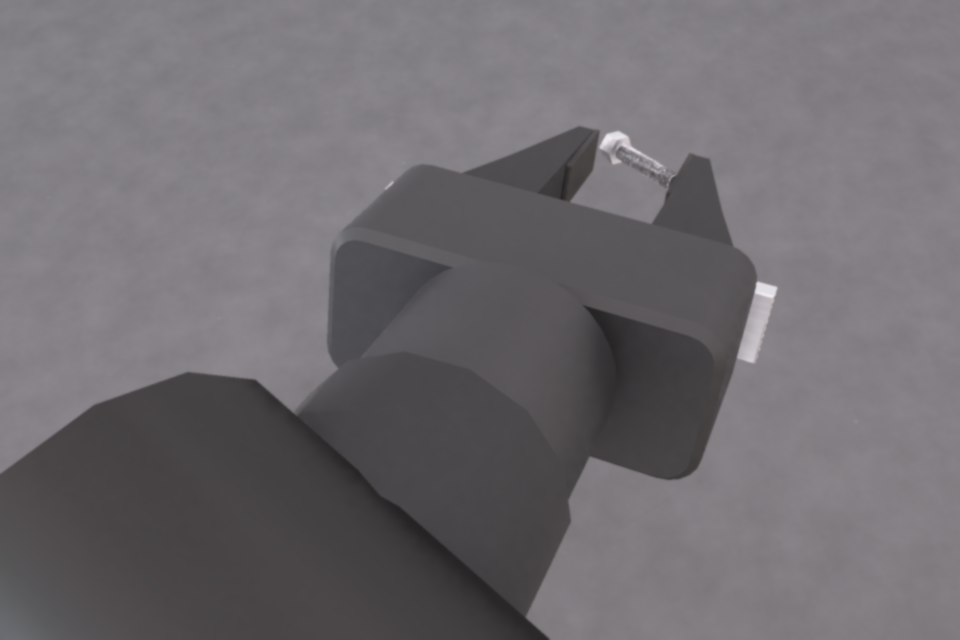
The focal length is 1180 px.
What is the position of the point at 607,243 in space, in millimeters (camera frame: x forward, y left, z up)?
(305, -33, 20)

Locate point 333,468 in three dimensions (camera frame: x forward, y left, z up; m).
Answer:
(0.204, 0.025, -0.026)

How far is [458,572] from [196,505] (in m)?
0.04

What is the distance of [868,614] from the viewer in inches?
54.54

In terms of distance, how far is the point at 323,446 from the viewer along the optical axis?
0.694ft

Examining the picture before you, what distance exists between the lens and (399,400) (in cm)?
22.9

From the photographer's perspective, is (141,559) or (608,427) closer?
(141,559)

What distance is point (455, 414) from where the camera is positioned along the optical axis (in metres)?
0.23

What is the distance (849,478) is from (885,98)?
2.423 ft

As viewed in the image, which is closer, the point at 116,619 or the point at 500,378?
the point at 116,619

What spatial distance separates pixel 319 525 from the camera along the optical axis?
185mm

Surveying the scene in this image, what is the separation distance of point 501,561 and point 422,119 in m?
1.78

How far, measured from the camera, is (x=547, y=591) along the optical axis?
55.91 inches

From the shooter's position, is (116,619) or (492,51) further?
(492,51)

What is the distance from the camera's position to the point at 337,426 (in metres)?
0.22

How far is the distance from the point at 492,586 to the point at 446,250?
0.346 feet

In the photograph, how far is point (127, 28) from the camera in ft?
7.00
